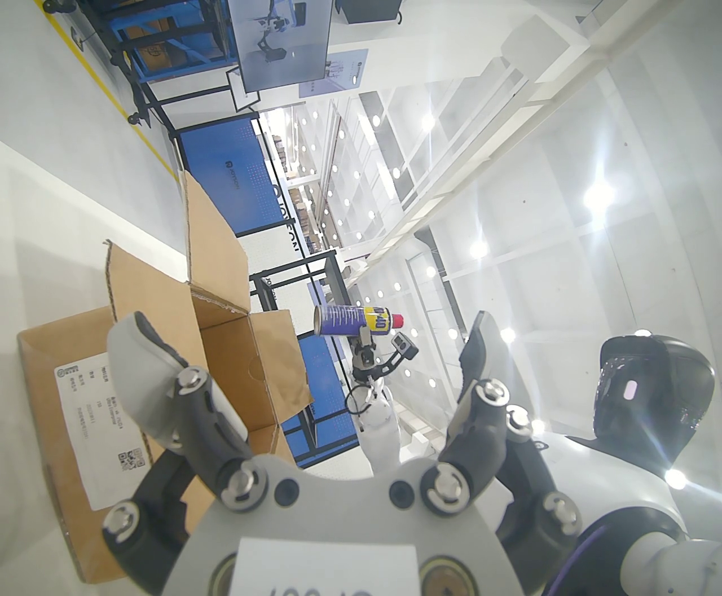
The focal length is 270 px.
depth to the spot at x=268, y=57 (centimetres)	208
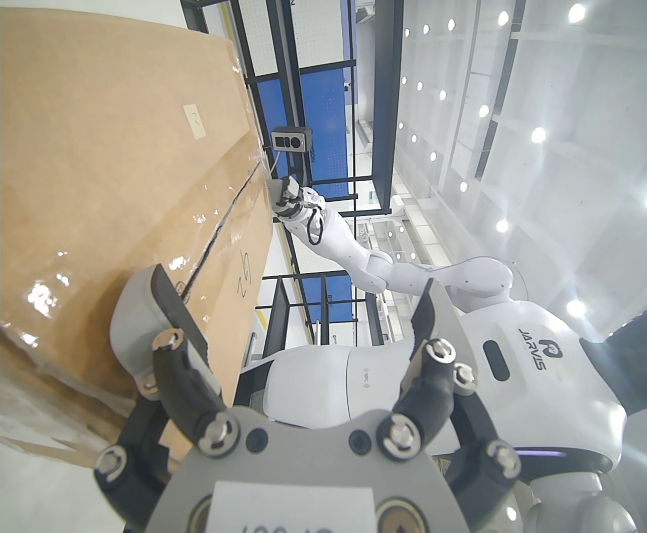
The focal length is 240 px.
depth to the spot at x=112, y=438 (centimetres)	9
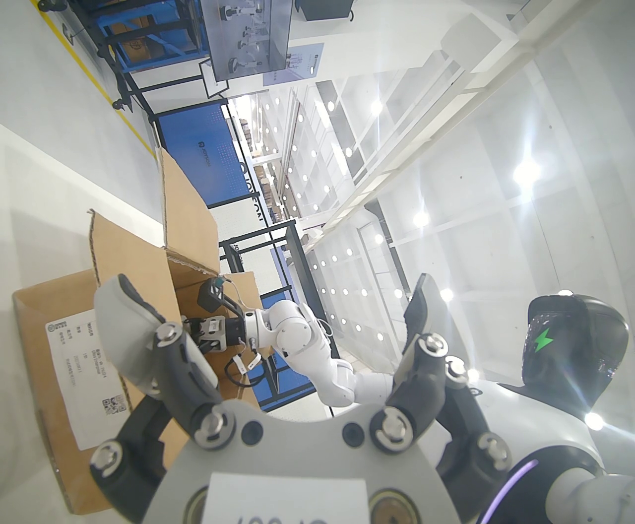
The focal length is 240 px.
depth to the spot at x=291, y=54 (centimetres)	288
